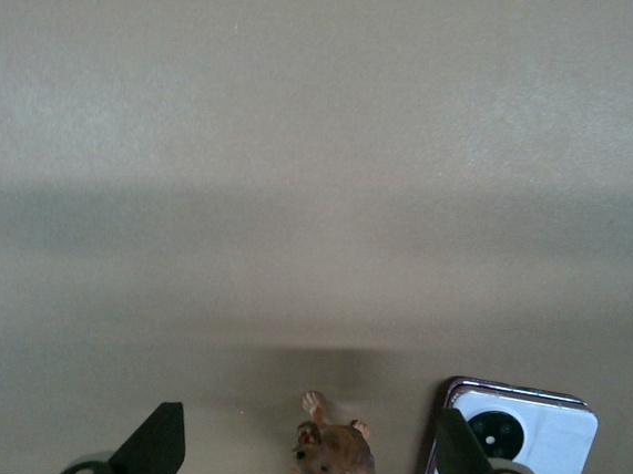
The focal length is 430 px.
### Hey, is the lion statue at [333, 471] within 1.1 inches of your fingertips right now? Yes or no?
Yes

